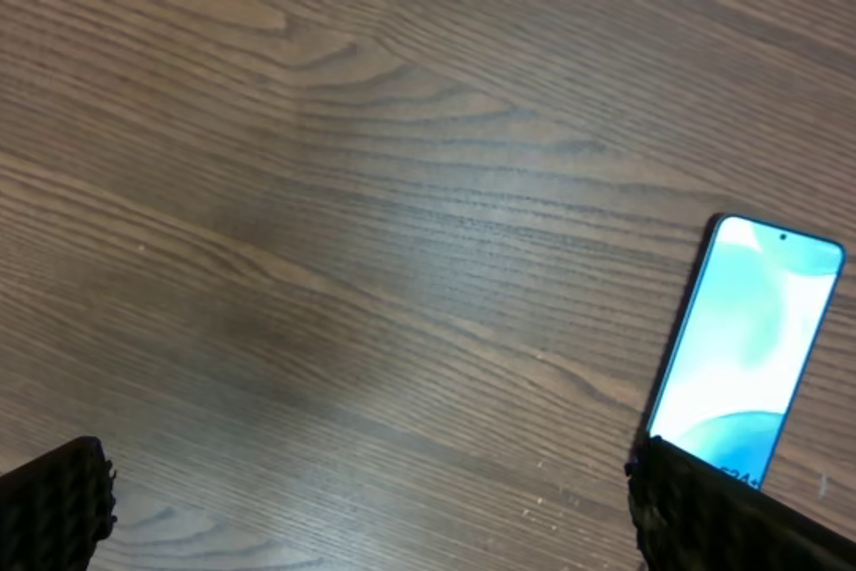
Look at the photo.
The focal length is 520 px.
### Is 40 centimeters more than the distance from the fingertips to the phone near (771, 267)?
Yep.

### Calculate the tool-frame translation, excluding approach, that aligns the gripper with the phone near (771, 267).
Right 23.0 centimeters / down 4.3 centimeters.

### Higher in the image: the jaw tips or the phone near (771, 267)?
The phone near (771, 267).

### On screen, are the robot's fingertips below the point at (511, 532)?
Nope.

